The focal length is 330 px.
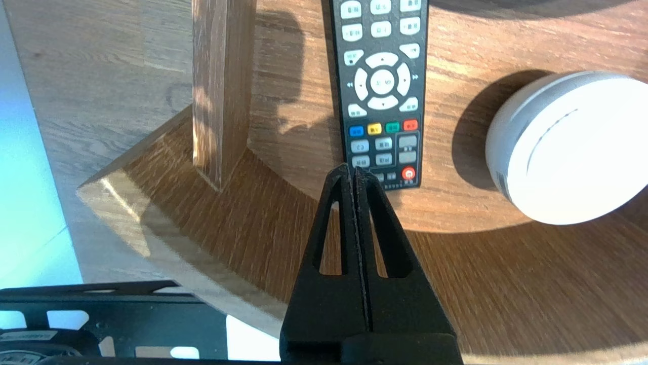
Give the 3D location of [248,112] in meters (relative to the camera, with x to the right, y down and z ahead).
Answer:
(-0.045, -0.046, 0.202)

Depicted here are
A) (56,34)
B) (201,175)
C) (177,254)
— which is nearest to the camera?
(177,254)

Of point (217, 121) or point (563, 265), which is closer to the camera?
point (217, 121)

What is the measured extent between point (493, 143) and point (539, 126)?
0.03m

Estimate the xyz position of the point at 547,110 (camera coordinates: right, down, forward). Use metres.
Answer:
(0.104, -0.036, 0.151)

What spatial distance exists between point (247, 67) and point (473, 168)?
0.521 feet

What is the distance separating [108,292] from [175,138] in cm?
20.2

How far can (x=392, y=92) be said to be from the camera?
0.18m

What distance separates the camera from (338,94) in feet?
0.60

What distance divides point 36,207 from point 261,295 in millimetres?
856

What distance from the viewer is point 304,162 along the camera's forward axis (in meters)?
0.22

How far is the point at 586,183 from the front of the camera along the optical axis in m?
0.17

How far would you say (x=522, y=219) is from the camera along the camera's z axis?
0.24 metres

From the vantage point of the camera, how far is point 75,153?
0.73 metres

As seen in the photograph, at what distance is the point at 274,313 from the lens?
0.457 feet

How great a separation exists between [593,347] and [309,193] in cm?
17.6

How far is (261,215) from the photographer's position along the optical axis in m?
0.17

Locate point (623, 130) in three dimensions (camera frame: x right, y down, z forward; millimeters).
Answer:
(142, -27, 153)

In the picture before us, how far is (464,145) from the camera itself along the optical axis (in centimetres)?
21.5

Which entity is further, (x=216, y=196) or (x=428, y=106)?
(x=428, y=106)

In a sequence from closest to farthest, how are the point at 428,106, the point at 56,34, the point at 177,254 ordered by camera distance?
the point at 177,254 < the point at 428,106 < the point at 56,34

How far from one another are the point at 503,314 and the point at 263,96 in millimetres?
186
